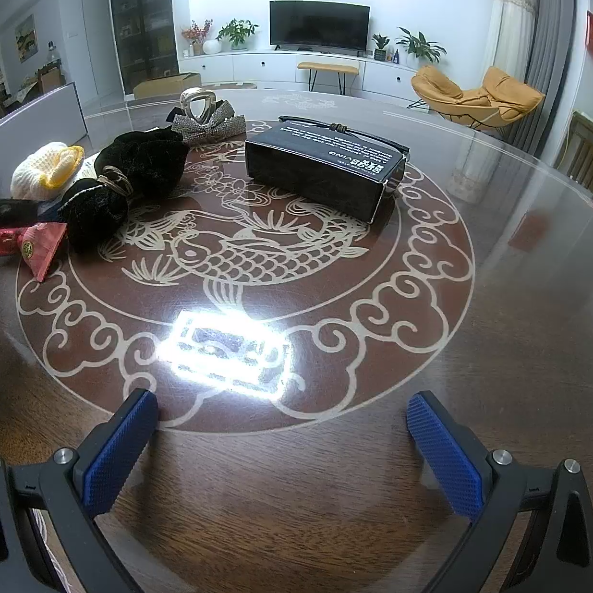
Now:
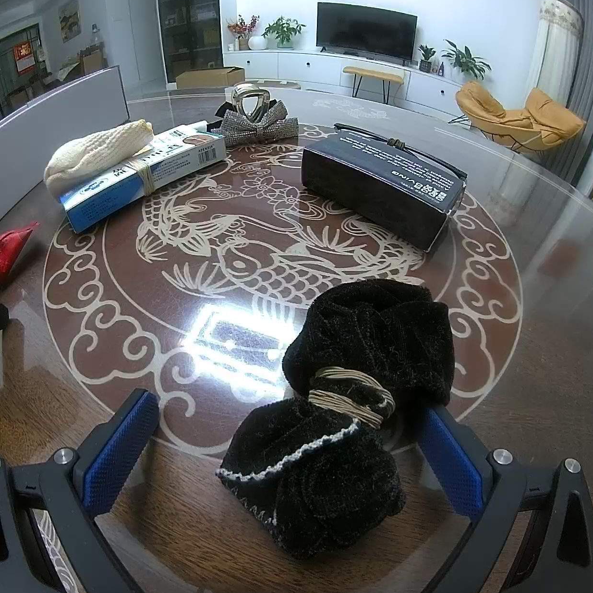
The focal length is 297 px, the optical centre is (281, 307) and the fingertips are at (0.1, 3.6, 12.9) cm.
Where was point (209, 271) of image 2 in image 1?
[163, 262]
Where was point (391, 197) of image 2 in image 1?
[333, 177]
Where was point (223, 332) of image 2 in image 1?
[178, 315]
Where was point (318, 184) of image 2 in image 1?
[263, 173]
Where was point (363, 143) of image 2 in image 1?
[303, 130]
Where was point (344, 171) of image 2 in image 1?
[285, 158]
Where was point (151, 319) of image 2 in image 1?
[114, 311]
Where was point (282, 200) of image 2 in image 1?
[229, 192]
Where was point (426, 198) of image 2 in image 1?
[362, 172]
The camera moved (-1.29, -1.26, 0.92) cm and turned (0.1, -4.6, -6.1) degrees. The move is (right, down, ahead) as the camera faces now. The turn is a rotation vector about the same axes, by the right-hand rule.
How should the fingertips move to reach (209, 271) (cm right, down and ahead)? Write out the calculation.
Same point in image 1: (163, 262)
Lens distortion: too large to triangulate
Estimated depth ≈ 15.7 cm
Right of the camera = (x - centre x) * depth / focal length = (209 - 281) * 15.7 / 297 = -3.8 cm
Down from the camera = (y - centre y) * depth / focal length = (271 - 307) * 15.7 / 297 = -1.9 cm
Offset = (right, down, depth) - fingertips = (-3.8, -1.9, 15.7) - (0.1, 3.6, 12.9) = (-3.9, -5.5, 2.8) cm
Would the fingertips close on that exact spot? no
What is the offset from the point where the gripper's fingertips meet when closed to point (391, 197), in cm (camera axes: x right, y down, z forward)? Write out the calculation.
Same point in image 1: (333, 177)
Lens distortion: too large to triangulate
Estimated depth ≈ 16.2 cm
Right of the camera ≈ 6.6 cm
Down from the camera ≈ -6.7 cm
Offset = (right, down, depth) - fingertips = (6.6, -6.7, 16.2) - (0.1, 3.6, 12.9) = (6.5, -10.3, 3.3) cm
Would the fingertips close on that exact spot? no
